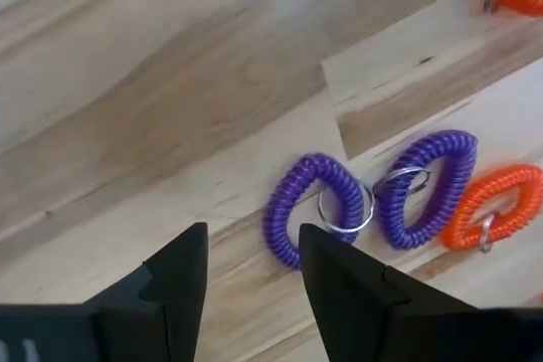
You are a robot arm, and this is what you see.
After spinning the image half a turn, is the orange-red keychain at (523, 176) on the right-hand side? Answer in JSON. Answer: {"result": "no"}
If arms enter from the left and right edges of the photo and the nearer arm always does the grasp, should the right arm take the orange-red keychain at (523, 176)? Answer in JSON. Answer: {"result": "yes"}
After a vertical cut through the gripper's center, which piece, right or left, should I keep to get rid of the purple spring keychain at (451, 145)? Answer in JSON. Answer: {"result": "left"}
